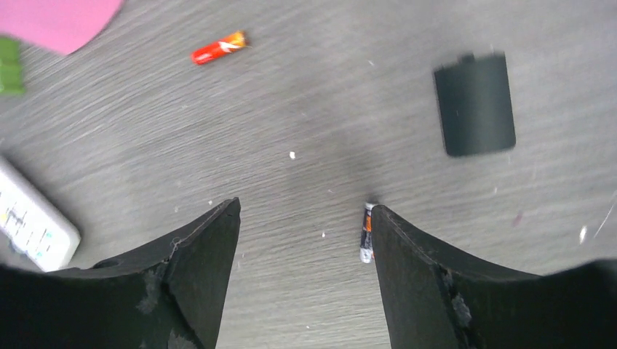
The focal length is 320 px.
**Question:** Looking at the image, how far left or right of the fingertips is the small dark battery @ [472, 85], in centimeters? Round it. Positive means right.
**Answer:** 10

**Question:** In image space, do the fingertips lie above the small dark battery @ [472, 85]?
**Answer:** no

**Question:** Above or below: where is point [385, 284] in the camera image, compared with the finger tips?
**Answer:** below

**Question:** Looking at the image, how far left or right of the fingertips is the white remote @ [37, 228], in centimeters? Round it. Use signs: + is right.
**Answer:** -24

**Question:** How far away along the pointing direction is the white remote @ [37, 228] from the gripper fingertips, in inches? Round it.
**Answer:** 2

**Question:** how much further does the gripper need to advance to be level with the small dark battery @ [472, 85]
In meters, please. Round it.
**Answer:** 0.08

